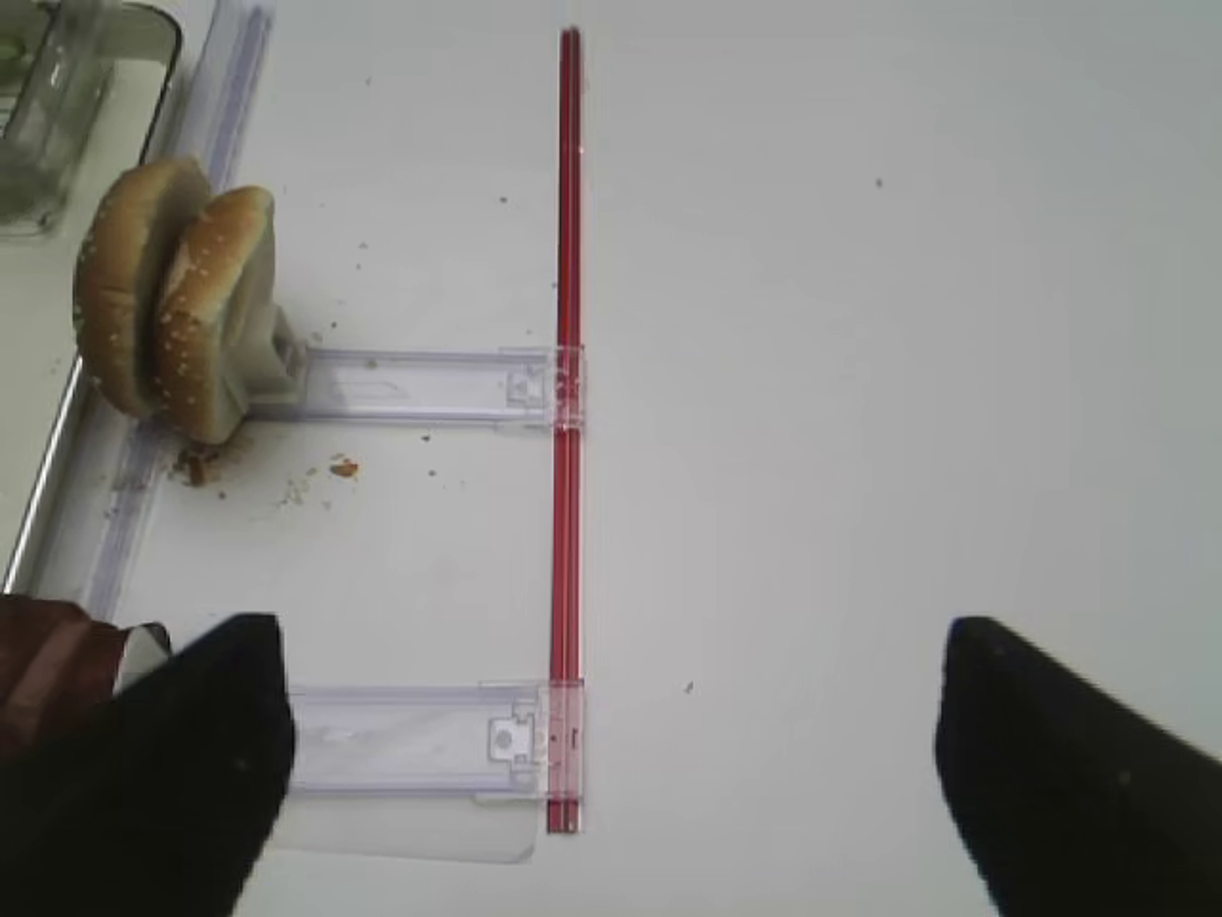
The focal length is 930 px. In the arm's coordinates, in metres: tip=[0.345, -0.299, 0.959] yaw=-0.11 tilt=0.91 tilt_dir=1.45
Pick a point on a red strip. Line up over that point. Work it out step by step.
Red strip: pixel (566, 501)
Spot straight below the gripper: (600, 864)
Gap right in the picture ≈ -0.015 m
Gap up in the picture ≈ 0.128 m
Picture right, in the arm's axes = (cos(yaw), sin(yaw)) = (cos(-0.11), sin(-0.11)) = (0.994, -0.110)
Picture up, in the arm's axes = (-sin(yaw), cos(yaw)) = (0.110, 0.994)
Move = gap right × picture right + gap up × picture up = -0.015 × (0.994, -0.110) + 0.128 × (0.110, 0.994) = (-0.001, 0.129) m
New position = tip + move = (0.345, -0.299) + (-0.001, 0.129) = (0.344, -0.170) m
Length of the move = √((-0.001)² + 0.129²) = 0.129 m
Already lined up (within 0.02 m)? 0.129 ≥ 0.02, so no
